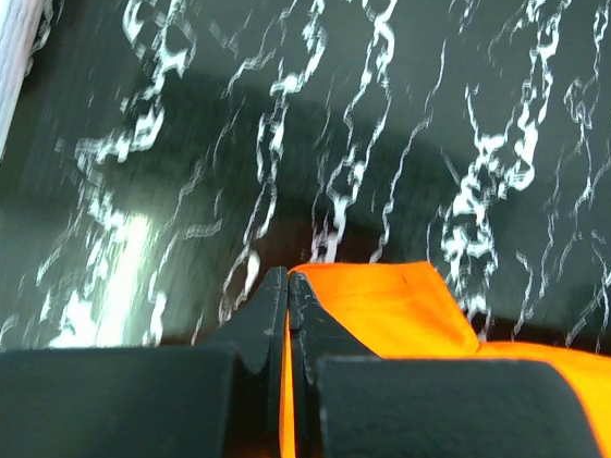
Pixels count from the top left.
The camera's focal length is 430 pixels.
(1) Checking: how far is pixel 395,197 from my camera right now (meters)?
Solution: 0.325
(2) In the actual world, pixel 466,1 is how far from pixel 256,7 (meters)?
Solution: 0.158
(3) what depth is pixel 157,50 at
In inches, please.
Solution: 11.4
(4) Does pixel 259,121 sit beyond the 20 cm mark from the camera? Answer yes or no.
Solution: yes
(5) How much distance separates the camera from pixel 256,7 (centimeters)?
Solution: 29.7
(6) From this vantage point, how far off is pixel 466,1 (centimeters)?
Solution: 31.9
